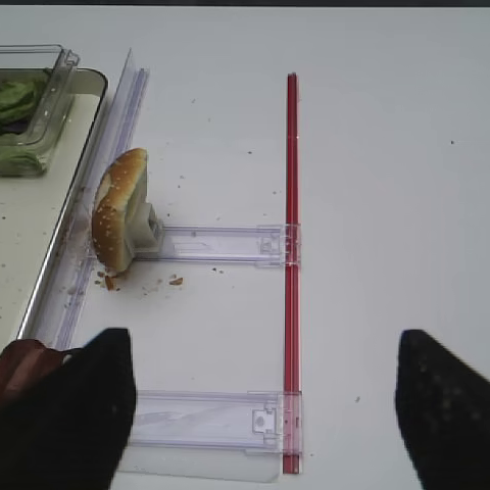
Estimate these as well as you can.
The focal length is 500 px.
Operator: I need the distance from the fingertips to the red strip at (291, 329). Say it as you would aloud.
Robot: Ten inches.
